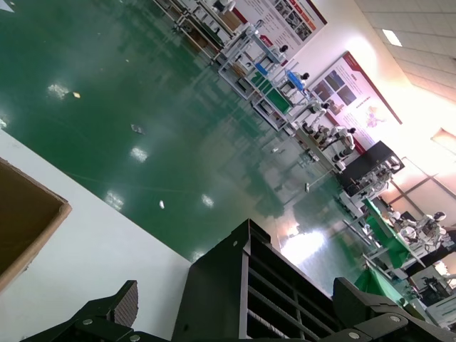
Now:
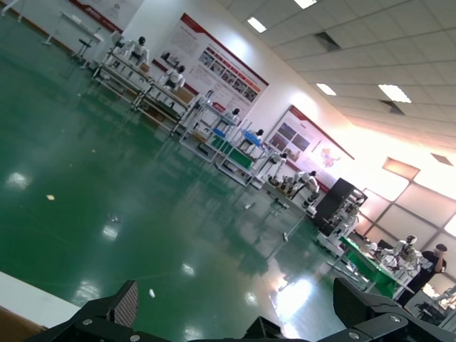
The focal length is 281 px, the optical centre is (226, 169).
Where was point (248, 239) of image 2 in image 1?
[270, 183]
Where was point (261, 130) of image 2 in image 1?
[307, 74]
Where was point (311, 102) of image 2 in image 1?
[369, 51]
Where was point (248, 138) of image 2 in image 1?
[291, 80]
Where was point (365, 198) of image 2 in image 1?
[401, 166]
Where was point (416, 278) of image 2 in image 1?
[432, 253]
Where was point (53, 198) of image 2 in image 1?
[78, 96]
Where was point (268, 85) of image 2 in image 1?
[326, 23]
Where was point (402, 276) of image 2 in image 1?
[418, 249]
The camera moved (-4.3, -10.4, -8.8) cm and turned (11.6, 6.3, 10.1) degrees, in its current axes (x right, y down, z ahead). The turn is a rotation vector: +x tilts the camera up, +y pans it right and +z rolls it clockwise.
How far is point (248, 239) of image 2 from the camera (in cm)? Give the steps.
Same point in image 1: (270, 183)
Lens distortion: small
Corrected for the turn = (270, 183) rotated by (-11.6, -6.3, -10.1) degrees = (246, 235)
Disparity in y = 235 - 239 = -4 px, too small to triangulate
Depth ≈ 387.2 cm
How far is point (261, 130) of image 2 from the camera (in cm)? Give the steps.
Same point in image 1: (307, 74)
Lens distortion: small
Corrected for the turn = (307, 74) rotated by (-11.6, -6.3, -10.1) degrees = (260, 126)
Disparity in y = 126 - 130 = -4 px, too small to triangulate
Depth ≈ 802.8 cm
